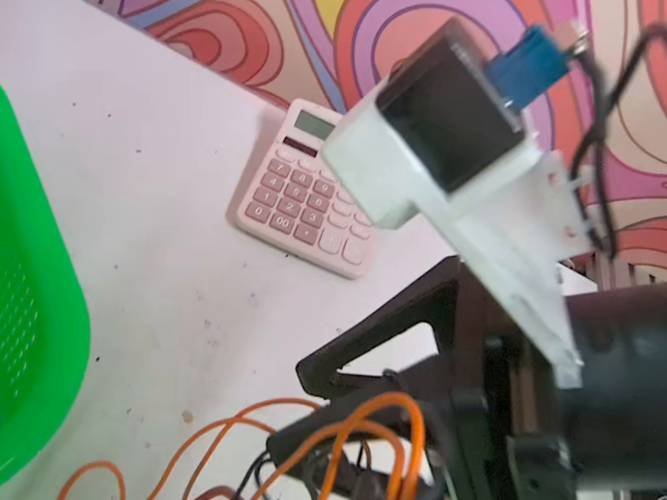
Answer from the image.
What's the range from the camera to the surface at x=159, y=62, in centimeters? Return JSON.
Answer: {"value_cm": 54.8}
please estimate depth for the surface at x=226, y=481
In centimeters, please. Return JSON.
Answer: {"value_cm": 33.8}
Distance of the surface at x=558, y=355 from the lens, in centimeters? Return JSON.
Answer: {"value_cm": 14.1}
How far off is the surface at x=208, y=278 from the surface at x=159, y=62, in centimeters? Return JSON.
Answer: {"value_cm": 25.2}
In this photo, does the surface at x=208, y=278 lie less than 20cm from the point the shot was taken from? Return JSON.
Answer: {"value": false}
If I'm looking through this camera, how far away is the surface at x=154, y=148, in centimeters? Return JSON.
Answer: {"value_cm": 47.6}
